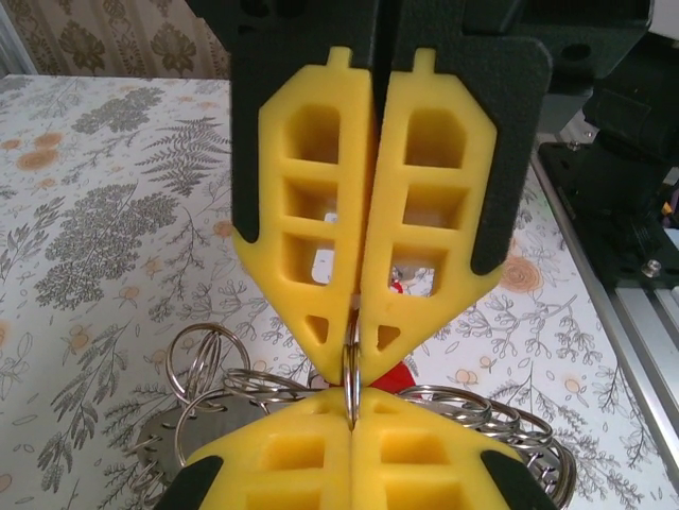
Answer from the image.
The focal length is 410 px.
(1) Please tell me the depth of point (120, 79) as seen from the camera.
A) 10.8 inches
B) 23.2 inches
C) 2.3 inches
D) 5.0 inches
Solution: B)
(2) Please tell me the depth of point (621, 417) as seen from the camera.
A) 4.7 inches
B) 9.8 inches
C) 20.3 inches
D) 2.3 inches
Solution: B)
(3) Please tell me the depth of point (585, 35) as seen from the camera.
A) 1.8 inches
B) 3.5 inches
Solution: B)
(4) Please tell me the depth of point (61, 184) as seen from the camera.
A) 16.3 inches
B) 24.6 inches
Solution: A)
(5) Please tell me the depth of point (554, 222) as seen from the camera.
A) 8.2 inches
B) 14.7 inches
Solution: B)
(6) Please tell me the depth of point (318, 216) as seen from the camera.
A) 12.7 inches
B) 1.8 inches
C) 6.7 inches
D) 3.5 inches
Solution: D)
